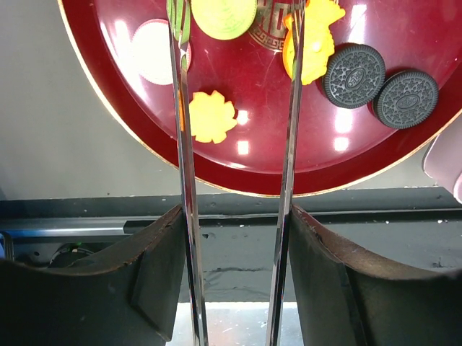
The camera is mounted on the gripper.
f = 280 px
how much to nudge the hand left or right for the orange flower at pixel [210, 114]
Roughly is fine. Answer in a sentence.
Taken left-right from the claw, the orange flower at pixel [210, 114] is located 21 mm left.
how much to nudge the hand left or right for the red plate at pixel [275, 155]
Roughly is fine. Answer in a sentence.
Taken left-right from the claw, the red plate at pixel [275, 155] is located 35 mm right.
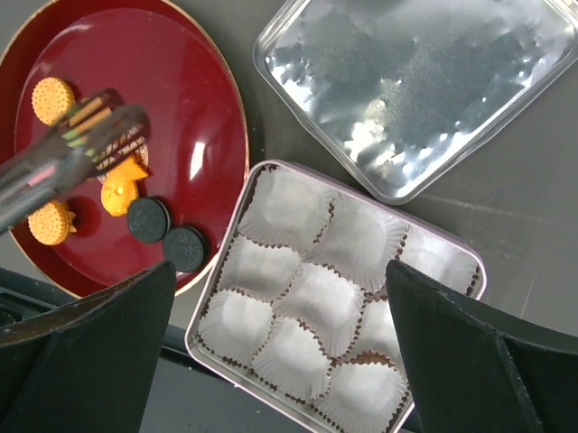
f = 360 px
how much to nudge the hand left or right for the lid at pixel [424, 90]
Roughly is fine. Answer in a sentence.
Taken left-right from the claw, the lid at pixel [424, 90] is located 110 mm right.
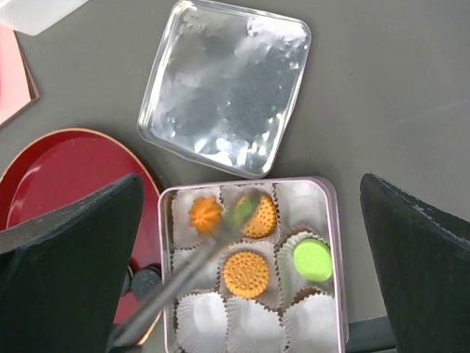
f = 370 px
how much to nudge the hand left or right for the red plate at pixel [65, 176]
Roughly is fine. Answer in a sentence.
Taken left-right from the claw, the red plate at pixel [65, 176] is located 264 mm left.
